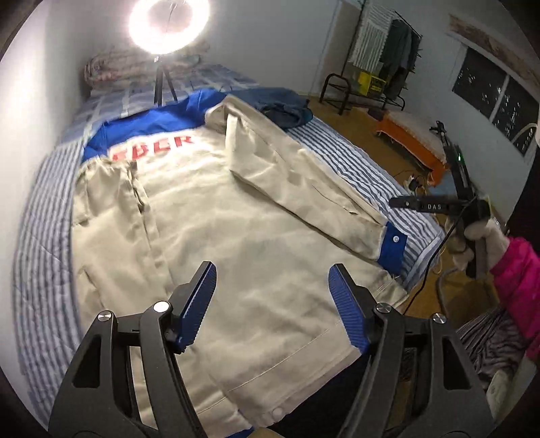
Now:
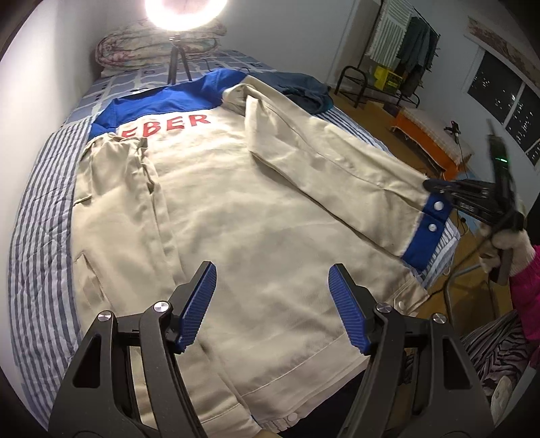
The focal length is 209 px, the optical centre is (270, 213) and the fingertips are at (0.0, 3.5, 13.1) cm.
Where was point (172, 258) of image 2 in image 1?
[163, 271]
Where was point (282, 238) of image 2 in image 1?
[262, 248]
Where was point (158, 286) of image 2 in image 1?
[151, 295]
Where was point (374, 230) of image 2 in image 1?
[348, 237]
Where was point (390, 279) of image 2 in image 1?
[367, 282]
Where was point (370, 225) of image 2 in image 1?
[344, 232]
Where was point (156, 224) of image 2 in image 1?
[147, 241]
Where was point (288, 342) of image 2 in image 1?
[269, 342]
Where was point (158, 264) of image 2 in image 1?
[151, 277]
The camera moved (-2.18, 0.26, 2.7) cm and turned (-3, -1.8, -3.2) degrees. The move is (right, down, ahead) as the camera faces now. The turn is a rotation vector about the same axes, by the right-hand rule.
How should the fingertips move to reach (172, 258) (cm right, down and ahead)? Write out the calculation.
In image 1: (163, 271)
Lens distortion: too large to triangulate
Depth by eye ≈ 21.2 cm
Right of the camera ≈ -11.0 cm
Down from the camera ≈ 5.1 cm
From the fingertips = (right, down, depth) - fingertips = (-11.0, 5.1, 21.2) - (0.0, 3.5, 13.1) = (-11.0, 1.6, 8.1) cm
Is that point where the fingertips would close? no
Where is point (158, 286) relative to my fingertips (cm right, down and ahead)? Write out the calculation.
In image 1: (151, 295)
Lens distortion: too large to triangulate
Depth by eye ≈ 18.5 cm
Right of the camera ≈ -11.7 cm
Down from the camera ≈ 7.6 cm
From the fingertips = (right, down, depth) - fingertips = (-11.7, 7.6, 18.5) - (0.0, 3.5, 13.1) = (-11.7, 4.1, 5.4) cm
Is that point where the fingertips would close? no
